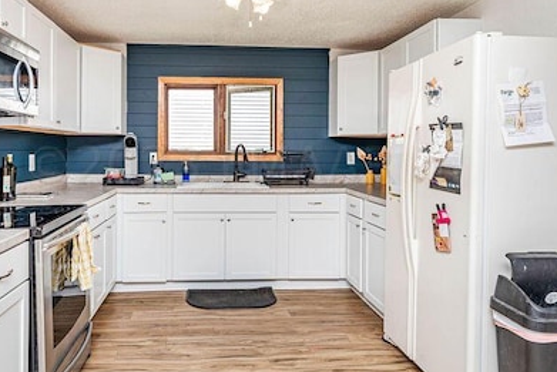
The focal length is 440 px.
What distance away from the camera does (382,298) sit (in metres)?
3.24

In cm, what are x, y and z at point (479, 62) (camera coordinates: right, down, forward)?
(83, -53, 198)

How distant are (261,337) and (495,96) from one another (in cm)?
192

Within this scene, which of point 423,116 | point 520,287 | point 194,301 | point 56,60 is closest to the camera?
point 520,287

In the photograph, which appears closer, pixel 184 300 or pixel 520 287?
pixel 520 287

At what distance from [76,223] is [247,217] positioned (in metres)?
1.68

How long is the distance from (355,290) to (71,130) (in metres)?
2.62

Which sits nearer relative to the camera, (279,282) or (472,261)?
(472,261)

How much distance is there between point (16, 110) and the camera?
6.71 feet

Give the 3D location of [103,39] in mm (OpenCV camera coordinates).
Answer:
(-1596, -1335, 3754)

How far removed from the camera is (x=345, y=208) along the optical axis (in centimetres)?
385

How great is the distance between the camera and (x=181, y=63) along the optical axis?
13.3ft

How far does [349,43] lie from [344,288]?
87.3 inches

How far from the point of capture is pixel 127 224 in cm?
348

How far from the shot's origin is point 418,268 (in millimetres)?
2500

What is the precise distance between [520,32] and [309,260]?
7.15 feet

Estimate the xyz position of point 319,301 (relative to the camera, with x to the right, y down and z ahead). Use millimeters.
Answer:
(300, 905, 3610)

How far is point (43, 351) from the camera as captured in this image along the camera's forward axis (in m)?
1.78

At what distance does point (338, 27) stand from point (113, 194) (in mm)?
2284

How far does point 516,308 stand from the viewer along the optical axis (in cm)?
187

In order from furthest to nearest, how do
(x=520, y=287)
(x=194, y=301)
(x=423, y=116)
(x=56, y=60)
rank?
(x=194, y=301)
(x=56, y=60)
(x=423, y=116)
(x=520, y=287)

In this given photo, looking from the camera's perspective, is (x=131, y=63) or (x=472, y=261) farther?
(x=131, y=63)

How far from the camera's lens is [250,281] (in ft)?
12.4
